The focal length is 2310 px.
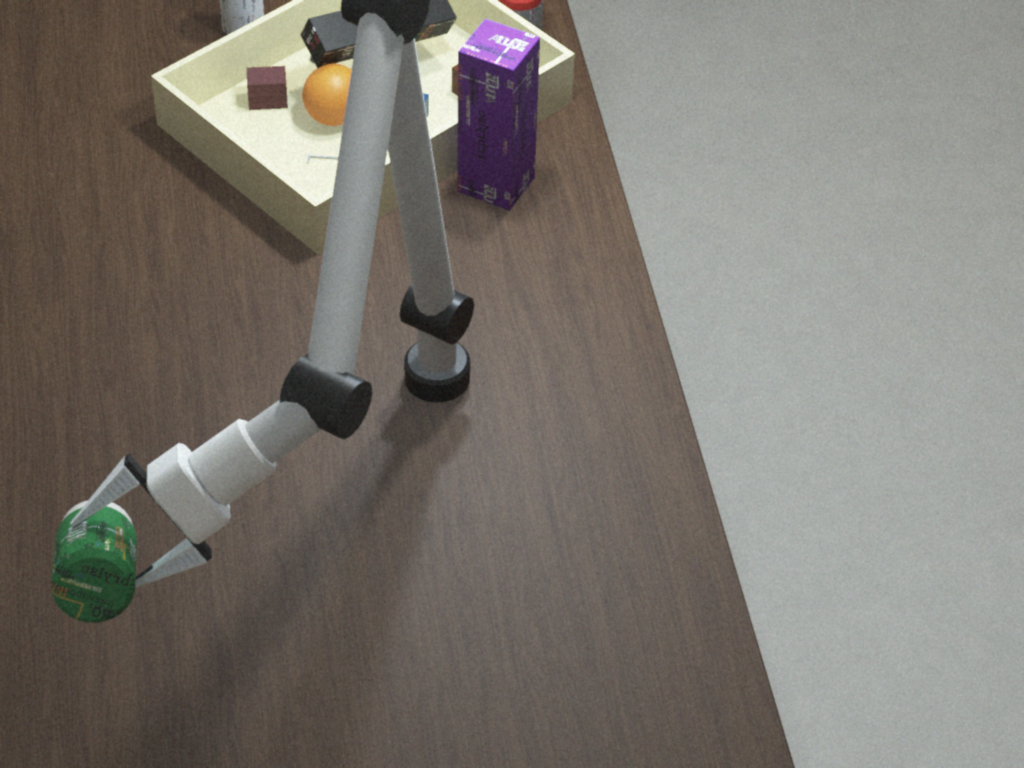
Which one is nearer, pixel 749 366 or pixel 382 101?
pixel 382 101

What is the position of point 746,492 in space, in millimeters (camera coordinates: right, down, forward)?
(351, 163, 3460)

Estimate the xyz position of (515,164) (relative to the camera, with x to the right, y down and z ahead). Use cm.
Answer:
(0.4, -25.0, 263.2)

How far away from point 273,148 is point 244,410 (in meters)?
0.415

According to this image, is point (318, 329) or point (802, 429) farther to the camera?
point (802, 429)

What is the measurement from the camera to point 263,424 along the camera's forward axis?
1941 mm

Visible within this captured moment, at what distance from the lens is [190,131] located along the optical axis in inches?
106.40

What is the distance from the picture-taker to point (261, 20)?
9.122 feet

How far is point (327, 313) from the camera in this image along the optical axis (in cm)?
194.9

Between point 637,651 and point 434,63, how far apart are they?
912 millimetres

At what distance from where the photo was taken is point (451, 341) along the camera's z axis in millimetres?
2399

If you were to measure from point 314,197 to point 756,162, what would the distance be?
4.760ft

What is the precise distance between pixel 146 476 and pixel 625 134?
2171 mm

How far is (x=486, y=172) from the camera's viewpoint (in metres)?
2.646

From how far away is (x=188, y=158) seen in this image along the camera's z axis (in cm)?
272.1

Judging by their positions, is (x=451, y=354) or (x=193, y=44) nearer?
(x=451, y=354)

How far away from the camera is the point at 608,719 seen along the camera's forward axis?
2.195m
